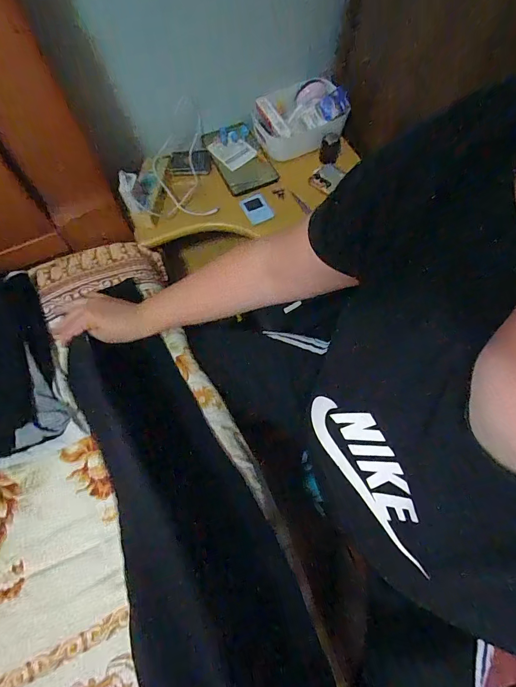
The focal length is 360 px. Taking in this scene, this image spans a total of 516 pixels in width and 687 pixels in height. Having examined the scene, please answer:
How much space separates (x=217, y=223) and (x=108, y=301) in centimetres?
37.3

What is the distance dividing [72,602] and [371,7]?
111.4 cm

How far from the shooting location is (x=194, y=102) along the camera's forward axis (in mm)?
785

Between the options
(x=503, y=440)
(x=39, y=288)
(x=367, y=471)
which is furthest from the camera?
(x=39, y=288)

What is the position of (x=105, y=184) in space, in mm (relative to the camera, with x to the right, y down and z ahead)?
(-295, -308, 711)

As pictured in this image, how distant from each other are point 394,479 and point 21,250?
0.733m

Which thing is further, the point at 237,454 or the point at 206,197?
the point at 206,197

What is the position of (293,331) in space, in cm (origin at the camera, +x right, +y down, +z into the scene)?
(6.2, -2.1, 64.0)

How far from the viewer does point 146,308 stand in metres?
0.497

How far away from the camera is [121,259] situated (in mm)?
727

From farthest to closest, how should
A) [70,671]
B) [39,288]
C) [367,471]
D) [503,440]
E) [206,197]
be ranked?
[206,197], [39,288], [70,671], [367,471], [503,440]

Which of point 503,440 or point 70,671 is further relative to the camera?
point 70,671

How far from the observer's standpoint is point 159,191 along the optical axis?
785 mm

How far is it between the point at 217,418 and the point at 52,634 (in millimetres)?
371

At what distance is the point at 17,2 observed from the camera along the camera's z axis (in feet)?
1.522

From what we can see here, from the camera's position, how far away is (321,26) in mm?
794

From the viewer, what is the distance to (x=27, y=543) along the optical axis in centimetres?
53.5

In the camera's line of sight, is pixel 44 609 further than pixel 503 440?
Yes

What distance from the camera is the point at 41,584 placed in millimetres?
511

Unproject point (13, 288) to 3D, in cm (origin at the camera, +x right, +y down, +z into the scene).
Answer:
(-45.8, -10.3, 67.9)

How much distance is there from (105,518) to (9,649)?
0.197 m

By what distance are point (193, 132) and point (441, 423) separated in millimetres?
870

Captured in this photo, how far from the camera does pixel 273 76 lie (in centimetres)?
83.7
